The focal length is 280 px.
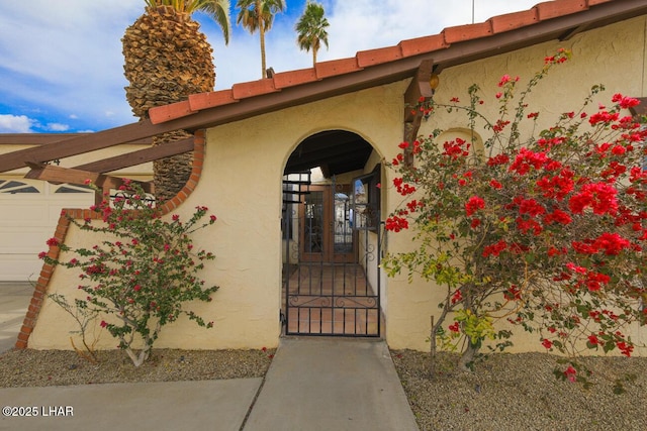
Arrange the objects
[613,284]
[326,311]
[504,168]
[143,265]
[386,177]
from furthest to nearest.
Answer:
[326,311]
[386,177]
[143,265]
[504,168]
[613,284]

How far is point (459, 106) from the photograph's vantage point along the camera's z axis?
134 inches

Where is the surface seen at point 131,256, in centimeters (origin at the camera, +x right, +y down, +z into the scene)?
(-220, 48, 327)

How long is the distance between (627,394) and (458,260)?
6.15 ft

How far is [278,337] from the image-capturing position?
11.5ft

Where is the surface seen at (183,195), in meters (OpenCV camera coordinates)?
(-1.69, -0.24, 3.44)

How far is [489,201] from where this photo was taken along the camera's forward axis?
94.4 inches

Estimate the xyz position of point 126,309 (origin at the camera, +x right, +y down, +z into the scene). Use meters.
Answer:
(-2.19, 1.05, 3.17)

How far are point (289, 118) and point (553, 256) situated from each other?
291 cm

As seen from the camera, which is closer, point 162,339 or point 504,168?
point 504,168

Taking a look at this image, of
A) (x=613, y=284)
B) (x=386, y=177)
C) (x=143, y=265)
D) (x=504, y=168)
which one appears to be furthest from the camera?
(x=386, y=177)

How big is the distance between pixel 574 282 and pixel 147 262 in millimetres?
4010

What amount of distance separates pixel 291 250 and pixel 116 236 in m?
5.83

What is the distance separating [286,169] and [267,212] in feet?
9.67

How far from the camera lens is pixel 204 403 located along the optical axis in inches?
101

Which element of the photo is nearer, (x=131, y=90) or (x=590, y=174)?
(x=590, y=174)

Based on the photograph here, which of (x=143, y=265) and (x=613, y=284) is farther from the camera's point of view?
(x=143, y=265)

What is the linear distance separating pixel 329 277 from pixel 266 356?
4.05 meters

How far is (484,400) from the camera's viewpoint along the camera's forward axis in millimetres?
2600

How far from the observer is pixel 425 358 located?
10.7 feet

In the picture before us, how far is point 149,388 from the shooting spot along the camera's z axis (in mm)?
2814

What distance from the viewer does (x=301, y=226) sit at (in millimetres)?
8672

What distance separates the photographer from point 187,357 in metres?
3.35
